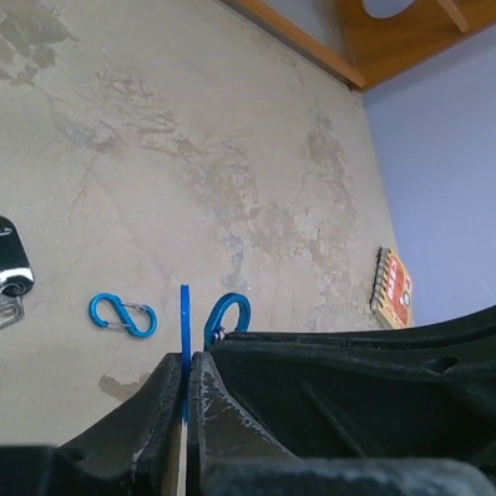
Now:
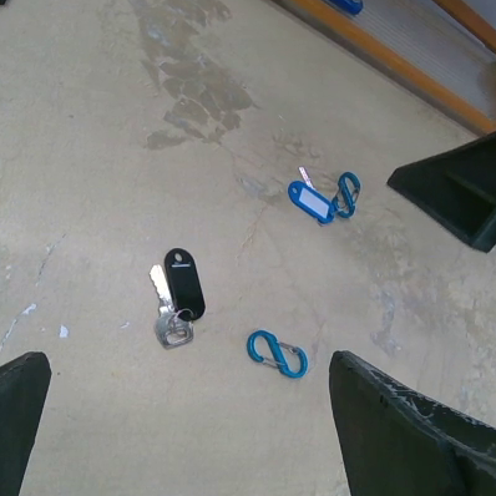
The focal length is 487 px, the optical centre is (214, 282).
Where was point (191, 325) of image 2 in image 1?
[19, 301]
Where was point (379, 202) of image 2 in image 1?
[220, 140]
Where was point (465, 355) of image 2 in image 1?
[312, 284]
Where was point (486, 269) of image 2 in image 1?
[328, 199]
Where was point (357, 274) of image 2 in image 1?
[202, 219]
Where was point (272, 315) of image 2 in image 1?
[114, 275]
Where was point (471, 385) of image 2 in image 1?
[319, 312]
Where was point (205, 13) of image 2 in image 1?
out of view
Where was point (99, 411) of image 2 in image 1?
out of view
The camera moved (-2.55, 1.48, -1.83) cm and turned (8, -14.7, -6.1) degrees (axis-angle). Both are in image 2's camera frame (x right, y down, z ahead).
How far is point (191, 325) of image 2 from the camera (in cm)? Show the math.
Match in image 1: (19, 301)
Lens distortion: small
With the camera's turn undone = (19, 301) rotated by (-8, 14.7, 6.1) degrees = (147, 353)
Shift in x = 147 - 191 = -44 px
Pixels from centre = 147 - 214 = -67 px
Depth = (focal length * move right - pixels from centre * move ahead) / shift = (487 * (-2.55) - (-67) * (-1.83)) / (-44) = (-1241.85 - 122.61) / (-44) = -1364.46 / (-44) = 31.0 cm
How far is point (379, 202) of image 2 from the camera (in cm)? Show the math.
Match in image 1: (220, 140)
Lens distortion: small
With the camera's turn undone = (220, 140) rotated by (-8, 14.7, 6.1) degrees = (358, 216)
Shift in x = 358 - 379 = -21 px
Pixels from centre = 358 - 214 = 144 px
Depth = (focal length * move right - pixels from centre * move ahead) / shift = (487 * (-2.55) - 144 * (-1.83)) / (-21) = (-1241.85 - (-263.52)) / (-21) = -978.33 / (-21) = 46.6 cm
